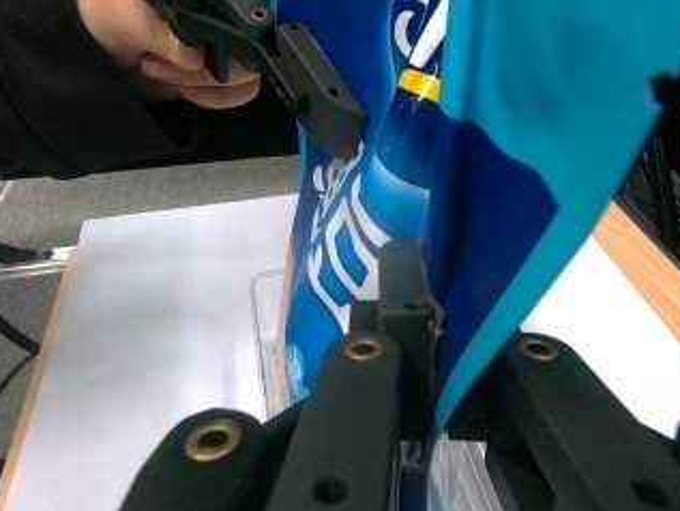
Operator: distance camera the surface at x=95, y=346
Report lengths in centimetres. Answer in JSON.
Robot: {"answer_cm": 39.0}
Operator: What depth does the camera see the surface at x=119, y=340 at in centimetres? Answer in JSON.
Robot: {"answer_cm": 39.2}
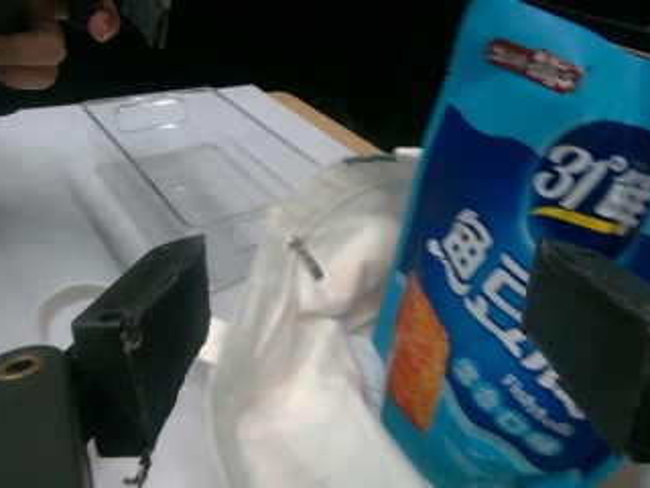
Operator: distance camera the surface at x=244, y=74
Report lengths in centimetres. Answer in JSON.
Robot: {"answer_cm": 148.7}
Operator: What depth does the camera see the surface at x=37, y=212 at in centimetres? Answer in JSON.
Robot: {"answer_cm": 43.5}
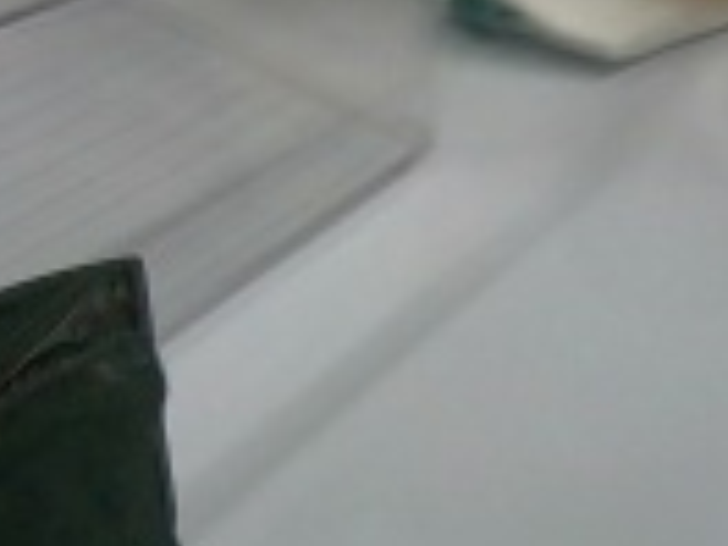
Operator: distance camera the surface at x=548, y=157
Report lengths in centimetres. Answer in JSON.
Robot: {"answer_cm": 30.6}
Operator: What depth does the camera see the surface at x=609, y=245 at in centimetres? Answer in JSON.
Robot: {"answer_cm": 27.9}
